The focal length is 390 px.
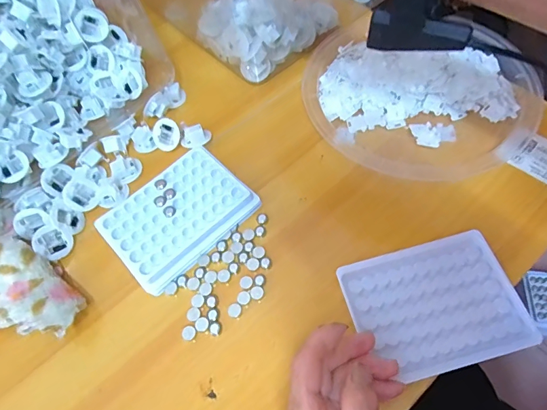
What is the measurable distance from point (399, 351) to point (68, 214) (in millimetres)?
317

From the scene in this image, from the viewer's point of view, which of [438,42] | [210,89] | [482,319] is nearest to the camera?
[438,42]

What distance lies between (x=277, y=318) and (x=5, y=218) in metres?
0.267

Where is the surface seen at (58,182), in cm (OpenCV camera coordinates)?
(-21.4, -2.3, 39.0)

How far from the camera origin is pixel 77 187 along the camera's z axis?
14.91 inches

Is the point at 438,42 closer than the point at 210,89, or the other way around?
the point at 438,42

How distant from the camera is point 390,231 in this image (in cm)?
35.8

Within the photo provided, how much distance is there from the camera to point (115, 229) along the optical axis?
1.170 feet

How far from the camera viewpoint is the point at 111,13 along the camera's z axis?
0.422 m

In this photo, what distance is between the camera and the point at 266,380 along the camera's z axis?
0.995ft

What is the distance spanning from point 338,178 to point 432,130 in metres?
0.108

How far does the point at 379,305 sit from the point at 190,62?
343 mm

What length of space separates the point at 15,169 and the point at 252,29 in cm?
27.1

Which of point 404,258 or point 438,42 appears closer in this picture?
point 438,42

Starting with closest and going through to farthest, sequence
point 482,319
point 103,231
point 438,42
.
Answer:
point 438,42, point 482,319, point 103,231

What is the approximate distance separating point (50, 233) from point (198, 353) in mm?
179

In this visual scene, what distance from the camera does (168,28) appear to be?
0.505 m

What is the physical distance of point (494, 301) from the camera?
31.4 cm

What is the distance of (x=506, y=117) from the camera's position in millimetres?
392

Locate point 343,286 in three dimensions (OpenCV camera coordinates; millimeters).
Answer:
(58, 67, 327)

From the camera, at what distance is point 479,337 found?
0.304 meters

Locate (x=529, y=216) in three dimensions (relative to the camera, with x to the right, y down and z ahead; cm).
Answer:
(23.1, 1.1, 35.6)
